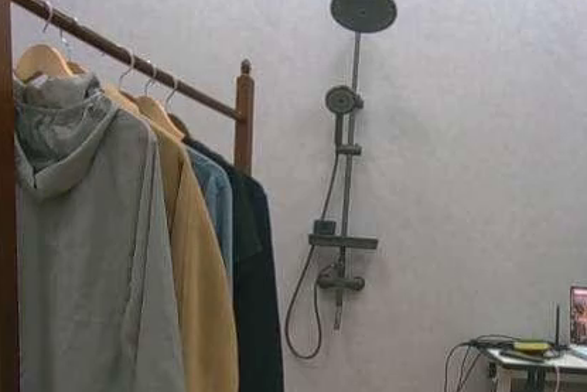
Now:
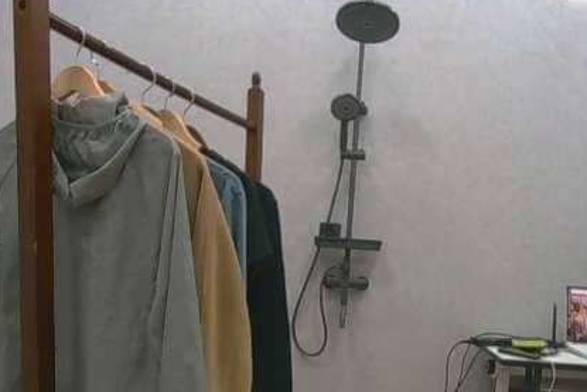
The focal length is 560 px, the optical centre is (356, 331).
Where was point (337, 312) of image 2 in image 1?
[332, 313]
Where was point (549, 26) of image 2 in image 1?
[552, 16]
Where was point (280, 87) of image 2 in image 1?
[273, 78]
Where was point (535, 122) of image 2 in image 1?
[537, 116]
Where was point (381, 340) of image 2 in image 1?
[377, 342]
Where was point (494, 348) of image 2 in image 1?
[495, 351]
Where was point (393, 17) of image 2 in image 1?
[391, 5]
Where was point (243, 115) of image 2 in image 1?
[232, 105]
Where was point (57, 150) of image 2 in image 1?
[21, 137]
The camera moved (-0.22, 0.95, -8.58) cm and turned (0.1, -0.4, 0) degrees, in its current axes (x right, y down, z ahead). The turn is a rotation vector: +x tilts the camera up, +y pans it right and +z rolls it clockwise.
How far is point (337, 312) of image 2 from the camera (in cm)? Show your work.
Same point in image 1: (332, 313)
Lens distortion: small
Corrected for the turn = (332, 313) rotated by (-0.1, 0.4, 0) degrees = (336, 314)
Parallax in y = 314 - 312 = 2 px, too small to triangulate
Estimated depth ≈ 244.7 cm
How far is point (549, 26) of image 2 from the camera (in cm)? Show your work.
Same point in image 1: (552, 16)
Lens distortion: small
Corrected for the turn = (552, 16) rotated by (-0.1, 0.4, 0) degrees = (556, 17)
Parallax in y = 17 - 26 = -9 px, too small to triangulate
Estimated depth ≈ 229.7 cm
